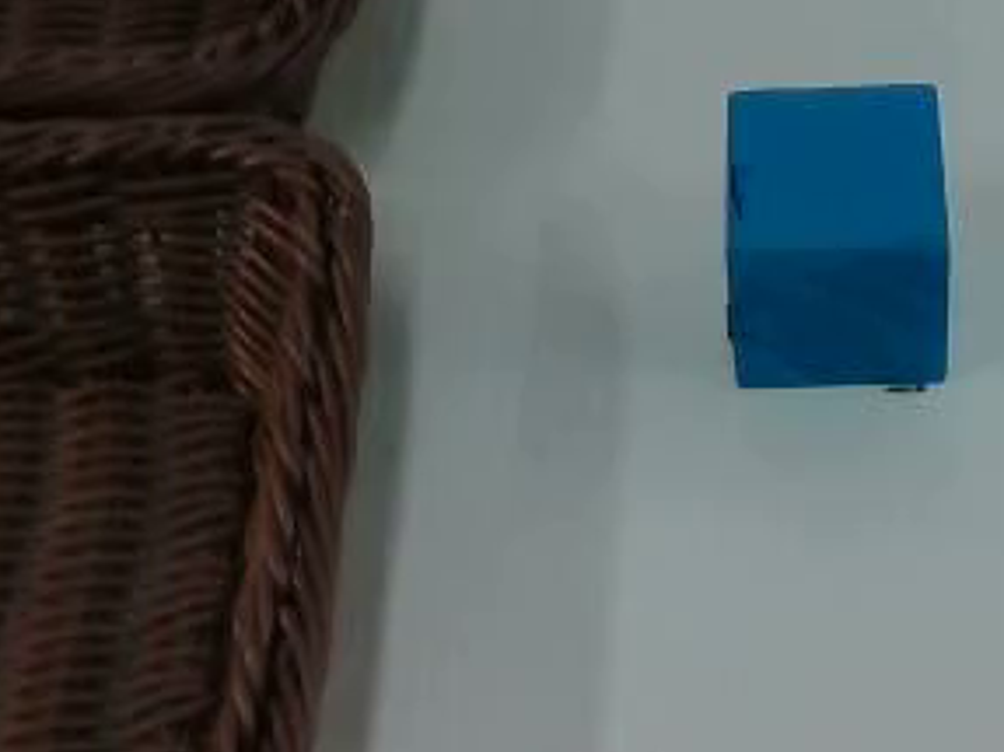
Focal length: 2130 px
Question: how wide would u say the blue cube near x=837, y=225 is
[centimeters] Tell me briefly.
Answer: It measures about 4.6 centimetres.

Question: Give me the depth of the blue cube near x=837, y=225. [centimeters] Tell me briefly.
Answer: 45.4 centimetres, roughly.

